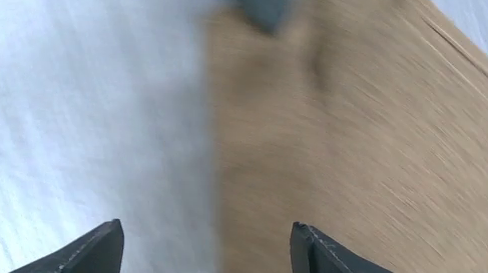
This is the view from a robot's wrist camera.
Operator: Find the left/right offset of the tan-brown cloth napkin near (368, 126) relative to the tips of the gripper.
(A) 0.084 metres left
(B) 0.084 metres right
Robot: (B)
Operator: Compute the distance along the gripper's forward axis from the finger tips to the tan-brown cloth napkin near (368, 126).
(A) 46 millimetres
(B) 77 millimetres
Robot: (B)
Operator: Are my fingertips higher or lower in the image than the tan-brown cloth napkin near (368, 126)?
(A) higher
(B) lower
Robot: (B)
